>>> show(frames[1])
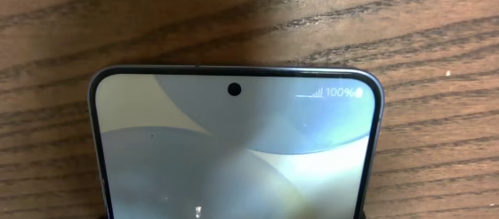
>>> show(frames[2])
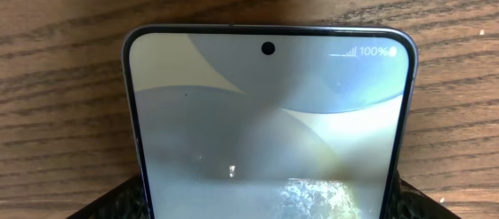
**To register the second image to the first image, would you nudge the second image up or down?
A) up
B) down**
B

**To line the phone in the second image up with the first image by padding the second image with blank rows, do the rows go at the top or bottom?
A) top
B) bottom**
A

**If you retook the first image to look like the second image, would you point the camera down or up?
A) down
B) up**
A

